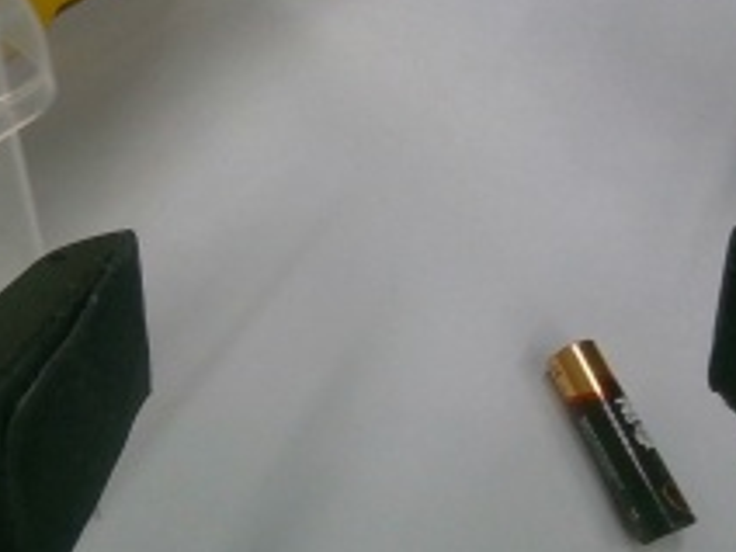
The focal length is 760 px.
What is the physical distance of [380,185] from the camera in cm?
22.9

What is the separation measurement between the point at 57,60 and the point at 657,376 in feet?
0.661

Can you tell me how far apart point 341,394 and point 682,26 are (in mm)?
221

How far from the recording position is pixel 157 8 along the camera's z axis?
249mm

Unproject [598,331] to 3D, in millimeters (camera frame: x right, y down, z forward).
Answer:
(66, 16, 217)

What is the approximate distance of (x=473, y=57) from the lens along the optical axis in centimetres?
26.9

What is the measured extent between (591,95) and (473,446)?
145mm

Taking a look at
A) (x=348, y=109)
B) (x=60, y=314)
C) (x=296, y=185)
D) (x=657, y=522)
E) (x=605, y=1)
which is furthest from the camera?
(x=605, y=1)

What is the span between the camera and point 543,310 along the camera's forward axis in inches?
8.54

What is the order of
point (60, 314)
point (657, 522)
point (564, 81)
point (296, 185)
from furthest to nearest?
point (564, 81) > point (296, 185) > point (657, 522) > point (60, 314)

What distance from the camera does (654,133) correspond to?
267mm

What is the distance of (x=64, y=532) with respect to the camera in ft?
0.247

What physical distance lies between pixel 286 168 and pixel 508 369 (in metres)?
0.087

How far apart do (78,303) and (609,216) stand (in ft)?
0.645

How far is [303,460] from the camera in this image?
7.12 inches

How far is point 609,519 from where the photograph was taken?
189mm

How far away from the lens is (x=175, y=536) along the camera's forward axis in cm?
16.6

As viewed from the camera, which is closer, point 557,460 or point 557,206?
point 557,460

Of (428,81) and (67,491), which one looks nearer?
(67,491)

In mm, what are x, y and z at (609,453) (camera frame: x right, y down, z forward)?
(58, 43, 186)

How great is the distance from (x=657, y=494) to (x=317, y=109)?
147 millimetres

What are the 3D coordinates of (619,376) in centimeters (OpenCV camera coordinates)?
(6.9, 2.8, 21.1)

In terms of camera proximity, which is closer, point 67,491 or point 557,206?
point 67,491
